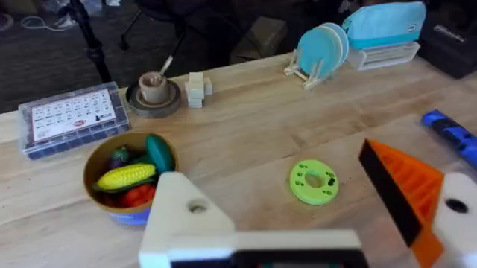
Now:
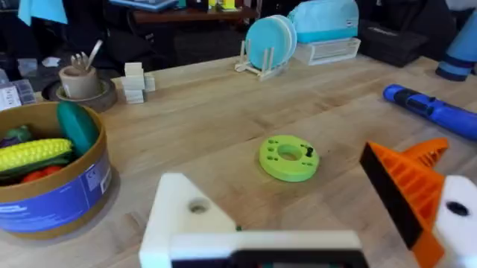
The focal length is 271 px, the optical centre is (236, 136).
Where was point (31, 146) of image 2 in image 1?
[131, 171]
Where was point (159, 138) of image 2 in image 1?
[212, 147]
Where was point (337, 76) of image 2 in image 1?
[384, 87]
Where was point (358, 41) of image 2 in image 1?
[418, 46]
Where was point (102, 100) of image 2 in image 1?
[170, 107]
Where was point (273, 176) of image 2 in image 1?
[297, 197]
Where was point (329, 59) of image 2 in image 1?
[381, 64]
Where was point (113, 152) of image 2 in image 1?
[179, 157]
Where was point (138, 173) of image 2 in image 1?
[196, 179]
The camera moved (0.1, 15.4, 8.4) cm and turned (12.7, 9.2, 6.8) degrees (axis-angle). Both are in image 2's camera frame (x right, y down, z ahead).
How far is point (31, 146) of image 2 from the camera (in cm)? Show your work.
Same point in image 1: (131, 171)
Lens distortion: small
With the camera's turn undone = (131, 171) rotated by (-12.7, -9.2, -6.8) degrees = (78, 258)
Disparity in y = 258 - 146 = 112 px
Pixels from centre = 258 - 136 = 122 px
Depth = (focal length * move down - pixels from centre * move ahead) / disparity = (271 * 15.4 - 122 * 8.4) / 112 = (4173.4 - 1024.8) / 112 = 3148.6 / 112 = 28.1 cm
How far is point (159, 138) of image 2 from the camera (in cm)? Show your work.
Same point in image 1: (212, 147)
Lens distortion: small
With the camera's turn undone = (212, 147) rotated by (-12.7, -9.2, -6.8) degrees = (171, 216)
Disparity in y = 216 - 138 = 78 px
Pixels from centre = 216 - 136 = 80 px
Depth = (focal length * move down - pixels from centre * move ahead) / disparity = (271 * 15.4 - 80 * 8.4) / 78 = (4173.4 - 672) / 78 = 3501.4 / 78 = 44.9 cm
